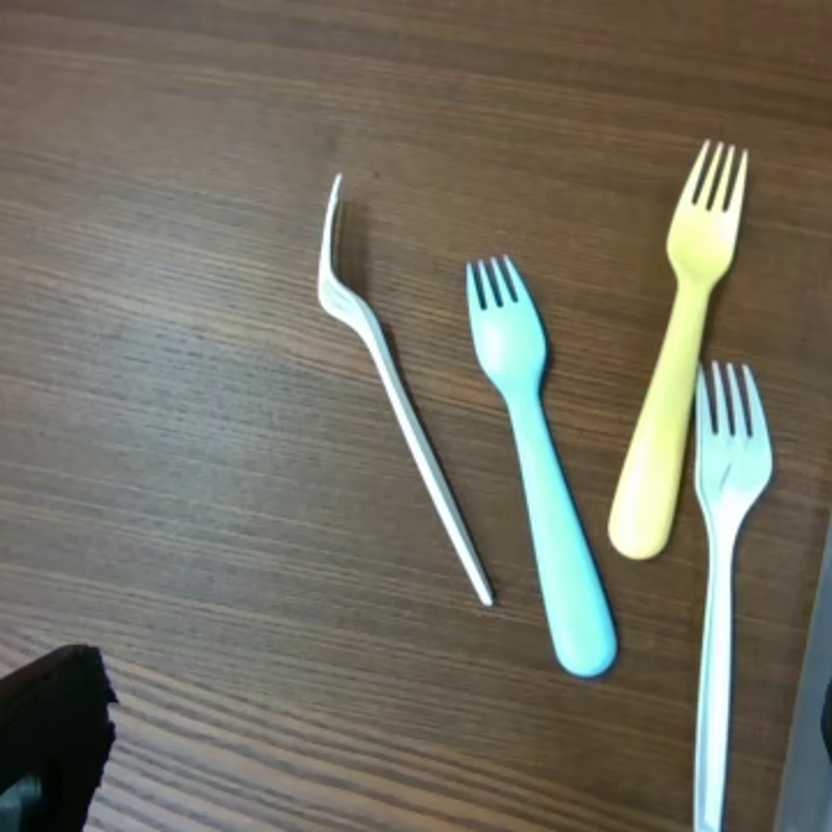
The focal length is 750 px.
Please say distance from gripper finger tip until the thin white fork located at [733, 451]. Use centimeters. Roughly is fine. approximately 19 centimeters
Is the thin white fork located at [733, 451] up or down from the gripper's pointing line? down
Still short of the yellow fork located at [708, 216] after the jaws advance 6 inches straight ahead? yep
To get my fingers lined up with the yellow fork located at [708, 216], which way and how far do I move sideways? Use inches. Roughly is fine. right by 4 inches
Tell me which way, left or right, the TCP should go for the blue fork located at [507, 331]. right
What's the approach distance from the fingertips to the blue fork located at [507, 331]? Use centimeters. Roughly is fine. approximately 19 centimeters
